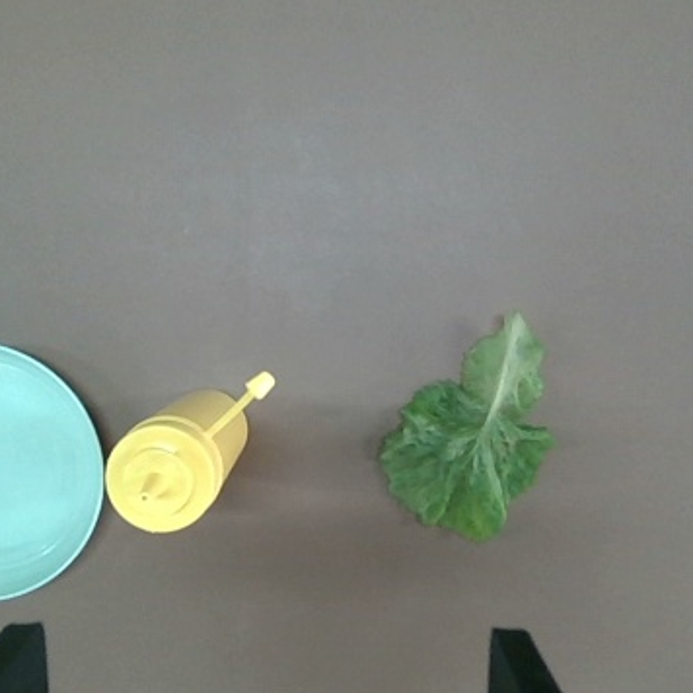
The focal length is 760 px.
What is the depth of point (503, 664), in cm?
13.6
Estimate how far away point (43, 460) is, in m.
0.575
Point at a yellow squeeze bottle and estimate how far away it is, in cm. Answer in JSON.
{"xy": [168, 472], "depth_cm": 40.8}
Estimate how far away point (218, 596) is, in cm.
59.4
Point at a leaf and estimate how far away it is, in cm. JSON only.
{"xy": [462, 456], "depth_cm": 56.9}
